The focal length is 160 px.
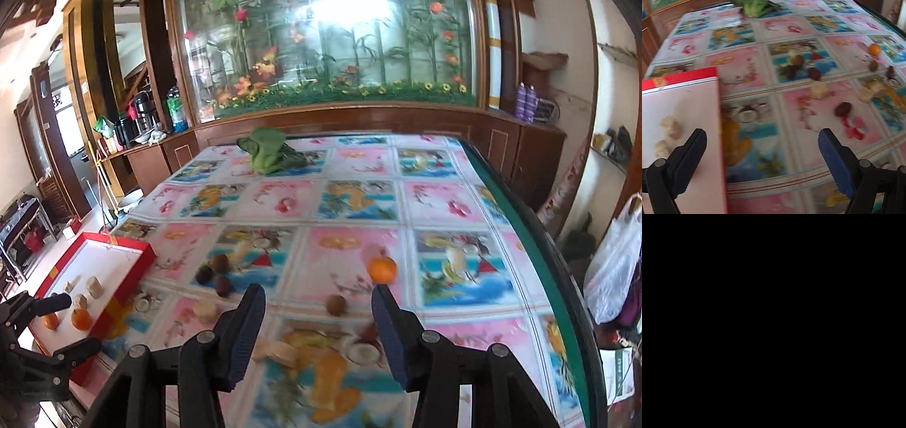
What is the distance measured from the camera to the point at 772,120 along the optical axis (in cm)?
22.3

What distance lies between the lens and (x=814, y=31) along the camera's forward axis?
0.369 m

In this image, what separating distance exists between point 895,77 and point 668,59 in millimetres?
535

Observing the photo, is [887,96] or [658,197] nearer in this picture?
[658,197]

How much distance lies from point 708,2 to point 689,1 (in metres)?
0.162

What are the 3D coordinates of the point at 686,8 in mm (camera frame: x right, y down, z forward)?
(-720, -800, 975)

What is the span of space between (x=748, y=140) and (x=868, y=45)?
364 millimetres

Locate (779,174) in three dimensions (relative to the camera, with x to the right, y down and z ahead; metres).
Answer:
(0.008, 0.081, 0.176)

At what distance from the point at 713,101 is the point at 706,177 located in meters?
0.122

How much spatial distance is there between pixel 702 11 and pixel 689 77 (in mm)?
478

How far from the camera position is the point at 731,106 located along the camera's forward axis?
241 mm

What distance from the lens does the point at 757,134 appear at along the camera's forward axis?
21.0 cm

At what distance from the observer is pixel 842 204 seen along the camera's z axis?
0.476 ft

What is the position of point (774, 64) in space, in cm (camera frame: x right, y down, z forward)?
(0.1, -8.2, 29.7)

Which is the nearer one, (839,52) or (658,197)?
(658,197)

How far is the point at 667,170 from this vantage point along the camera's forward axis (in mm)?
64

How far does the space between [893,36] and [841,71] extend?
0.323m

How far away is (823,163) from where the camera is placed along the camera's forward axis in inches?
7.10

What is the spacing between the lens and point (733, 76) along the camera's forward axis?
281 millimetres

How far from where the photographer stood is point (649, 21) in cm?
91.0

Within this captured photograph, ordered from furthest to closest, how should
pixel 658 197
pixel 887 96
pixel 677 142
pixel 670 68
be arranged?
pixel 670 68 > pixel 887 96 > pixel 677 142 > pixel 658 197

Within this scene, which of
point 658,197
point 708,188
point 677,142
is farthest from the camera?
point 677,142

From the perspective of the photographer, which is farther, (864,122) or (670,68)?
(670,68)
